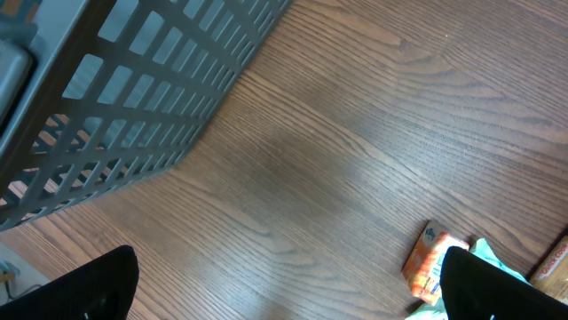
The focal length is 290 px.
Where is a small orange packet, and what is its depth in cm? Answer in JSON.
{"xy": [422, 267], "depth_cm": 29.7}
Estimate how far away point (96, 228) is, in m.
0.42
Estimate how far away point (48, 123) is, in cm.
17.5
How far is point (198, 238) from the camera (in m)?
0.39
